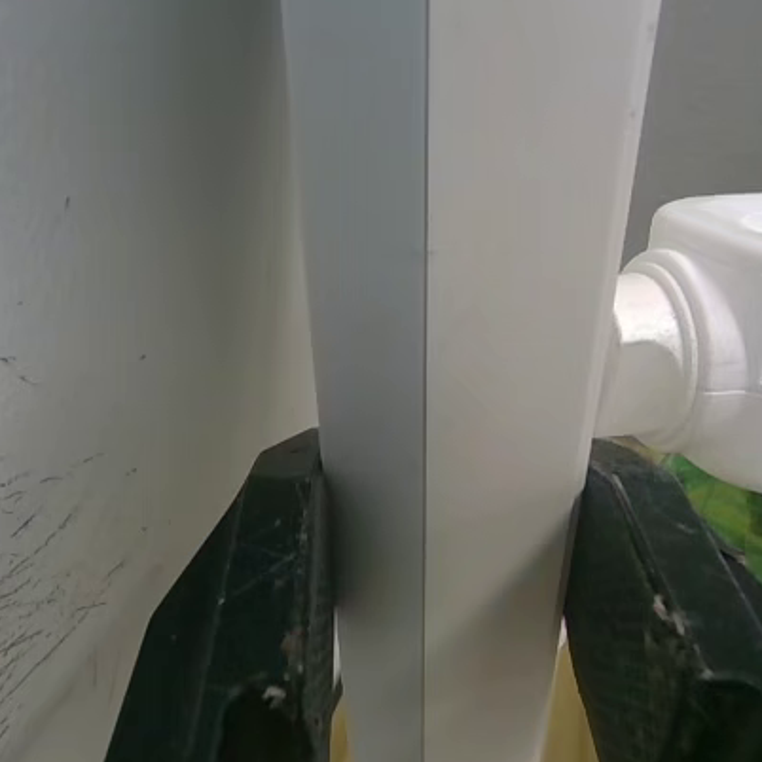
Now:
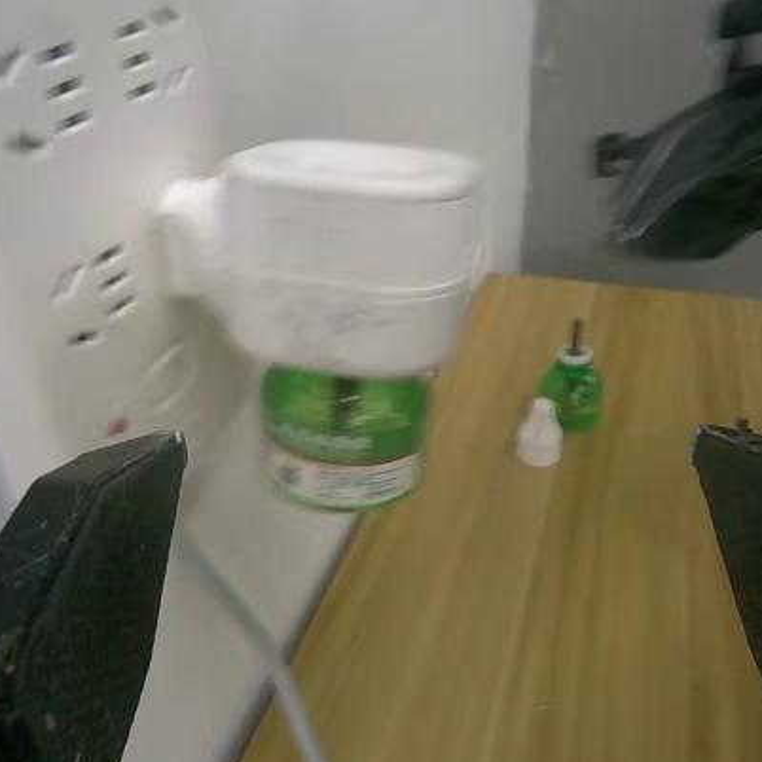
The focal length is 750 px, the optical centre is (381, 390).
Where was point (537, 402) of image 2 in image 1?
hidden
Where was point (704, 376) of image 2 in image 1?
hidden
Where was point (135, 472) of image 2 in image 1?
on the gripper
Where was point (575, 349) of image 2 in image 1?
hidden
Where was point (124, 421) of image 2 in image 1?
hidden
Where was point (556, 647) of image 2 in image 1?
out of view
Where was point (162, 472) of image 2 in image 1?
on the gripper
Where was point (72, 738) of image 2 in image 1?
on the gripper
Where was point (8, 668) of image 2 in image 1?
on the gripper
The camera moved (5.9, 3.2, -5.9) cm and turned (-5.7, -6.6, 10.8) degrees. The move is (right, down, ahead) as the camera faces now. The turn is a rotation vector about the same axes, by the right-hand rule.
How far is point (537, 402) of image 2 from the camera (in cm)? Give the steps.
Same point in image 1: hidden, so can't triangulate
Estimated depth ≈ 46.4 cm
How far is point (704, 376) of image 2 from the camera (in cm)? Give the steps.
Same point in image 1: hidden, so can't triangulate
Estimated depth ≈ 53.5 cm
